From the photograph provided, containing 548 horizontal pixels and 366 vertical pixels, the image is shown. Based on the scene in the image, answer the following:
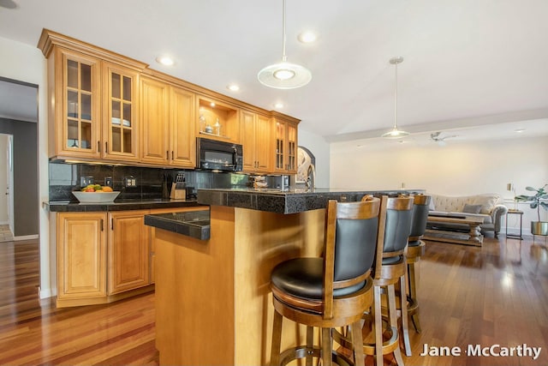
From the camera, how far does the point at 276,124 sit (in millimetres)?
4555

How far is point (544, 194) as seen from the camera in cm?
549

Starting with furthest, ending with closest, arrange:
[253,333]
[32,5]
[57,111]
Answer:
1. [57,111]
2. [32,5]
3. [253,333]

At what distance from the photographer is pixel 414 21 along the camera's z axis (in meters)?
2.45

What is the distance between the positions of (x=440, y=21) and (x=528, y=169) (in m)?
6.04

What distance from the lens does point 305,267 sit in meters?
1.20

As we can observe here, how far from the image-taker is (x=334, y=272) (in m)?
0.93

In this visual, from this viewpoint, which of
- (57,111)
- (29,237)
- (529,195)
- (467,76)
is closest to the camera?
(57,111)

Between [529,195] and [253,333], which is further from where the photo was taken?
[529,195]

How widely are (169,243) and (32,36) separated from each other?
2484 millimetres

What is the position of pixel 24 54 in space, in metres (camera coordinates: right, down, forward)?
(-2.43, -1.25, 2.40)

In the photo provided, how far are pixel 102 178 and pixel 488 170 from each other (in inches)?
340

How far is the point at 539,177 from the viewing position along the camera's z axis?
6016 millimetres

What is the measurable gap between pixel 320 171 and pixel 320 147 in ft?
2.00

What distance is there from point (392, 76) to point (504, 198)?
545 centimetres

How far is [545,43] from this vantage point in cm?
284

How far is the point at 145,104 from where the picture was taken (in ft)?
9.45

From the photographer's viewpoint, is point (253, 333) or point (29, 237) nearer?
point (253, 333)

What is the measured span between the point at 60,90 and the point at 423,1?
134 inches

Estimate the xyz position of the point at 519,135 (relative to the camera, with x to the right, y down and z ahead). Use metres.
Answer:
(6.05, -1.16, 6.09)

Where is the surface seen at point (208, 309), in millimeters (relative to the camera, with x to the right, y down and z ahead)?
(-318, 616, 1200)

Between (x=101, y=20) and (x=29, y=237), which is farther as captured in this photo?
(x=29, y=237)

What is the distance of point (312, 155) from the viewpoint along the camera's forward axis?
593cm
